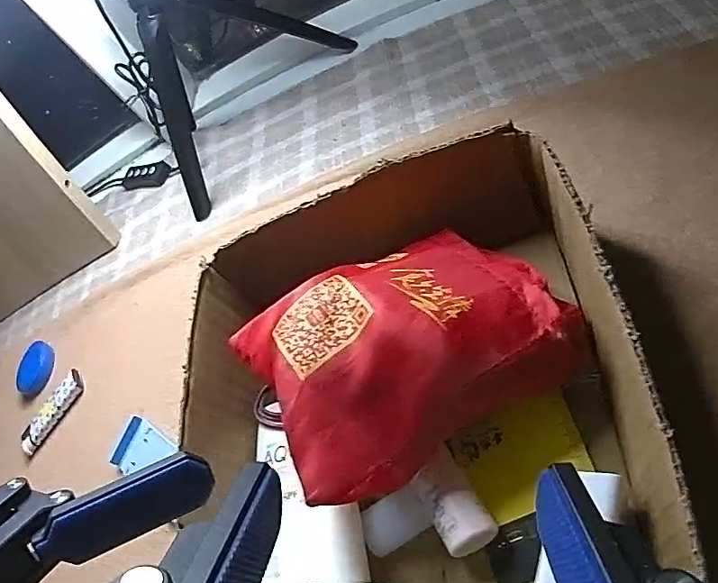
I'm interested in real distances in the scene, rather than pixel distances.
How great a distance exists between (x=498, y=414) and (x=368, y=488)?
65 mm

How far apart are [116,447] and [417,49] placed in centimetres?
35.7

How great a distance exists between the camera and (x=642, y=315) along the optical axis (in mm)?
211

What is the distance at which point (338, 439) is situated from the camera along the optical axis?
0.591 feet

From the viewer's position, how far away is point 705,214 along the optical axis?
0.217 m

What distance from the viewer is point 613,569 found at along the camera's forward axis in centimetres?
7.3

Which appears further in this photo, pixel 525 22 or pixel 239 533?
pixel 525 22

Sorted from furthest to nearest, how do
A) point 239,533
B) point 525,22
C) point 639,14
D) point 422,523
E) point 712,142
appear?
point 525,22 → point 639,14 → point 712,142 → point 422,523 → point 239,533

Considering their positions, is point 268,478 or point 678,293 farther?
point 678,293

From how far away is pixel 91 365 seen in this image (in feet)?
1.290

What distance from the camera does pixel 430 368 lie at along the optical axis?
18.1 centimetres

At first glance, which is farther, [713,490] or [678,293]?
[678,293]

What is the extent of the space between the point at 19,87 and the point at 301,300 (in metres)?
0.487

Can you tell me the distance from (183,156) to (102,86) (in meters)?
0.206

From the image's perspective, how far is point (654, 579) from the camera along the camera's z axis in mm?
69

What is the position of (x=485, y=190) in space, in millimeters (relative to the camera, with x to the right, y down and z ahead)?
(55, -45, 238)

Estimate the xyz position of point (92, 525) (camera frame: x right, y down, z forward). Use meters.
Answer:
(-0.080, 0.067, 0.139)

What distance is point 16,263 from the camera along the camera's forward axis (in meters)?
0.485

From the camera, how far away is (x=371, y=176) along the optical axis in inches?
9.28

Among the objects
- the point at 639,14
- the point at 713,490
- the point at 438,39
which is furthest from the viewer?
the point at 438,39

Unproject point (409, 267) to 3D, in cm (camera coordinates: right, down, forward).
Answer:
(1.9, -0.9, 21.4)

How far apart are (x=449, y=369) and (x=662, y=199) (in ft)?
0.468

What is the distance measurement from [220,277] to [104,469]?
16.9 cm
